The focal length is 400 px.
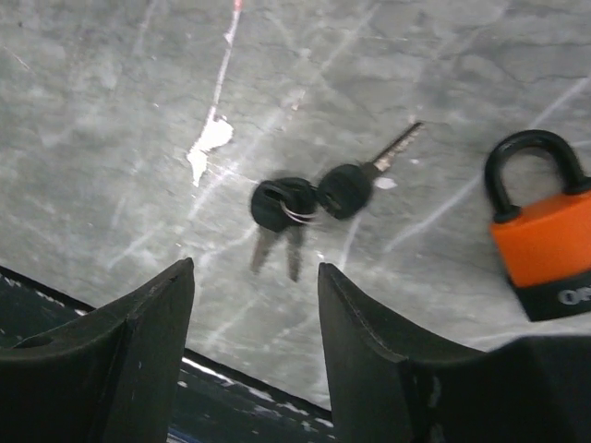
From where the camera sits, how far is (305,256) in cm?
19.9

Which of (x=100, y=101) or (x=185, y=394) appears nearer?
(x=100, y=101)

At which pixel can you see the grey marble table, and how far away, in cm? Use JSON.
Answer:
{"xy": [55, 111], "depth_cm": 19.6}

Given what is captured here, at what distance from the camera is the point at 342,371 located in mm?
97

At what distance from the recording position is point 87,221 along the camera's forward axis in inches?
8.48

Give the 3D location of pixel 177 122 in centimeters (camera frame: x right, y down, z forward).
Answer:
(-5.6, -4.7, 18.6)

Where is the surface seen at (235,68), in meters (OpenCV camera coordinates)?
(-0.026, -0.067, 0.173)

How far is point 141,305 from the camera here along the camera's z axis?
3.73 inches

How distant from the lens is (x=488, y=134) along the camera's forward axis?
16.6 centimetres

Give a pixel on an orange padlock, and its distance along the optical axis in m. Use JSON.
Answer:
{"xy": [566, 242], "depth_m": 0.154}

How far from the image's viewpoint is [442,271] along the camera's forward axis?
0.620 feet

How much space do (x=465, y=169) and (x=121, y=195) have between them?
0.166m

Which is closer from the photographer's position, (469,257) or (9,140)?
(469,257)

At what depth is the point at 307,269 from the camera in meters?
0.201

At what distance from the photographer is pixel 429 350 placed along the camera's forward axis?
2.74 inches

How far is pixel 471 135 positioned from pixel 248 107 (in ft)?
0.309

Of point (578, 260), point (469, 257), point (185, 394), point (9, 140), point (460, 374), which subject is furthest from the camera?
point (185, 394)

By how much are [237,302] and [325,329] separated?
0.331ft

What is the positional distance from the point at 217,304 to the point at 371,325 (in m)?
0.146
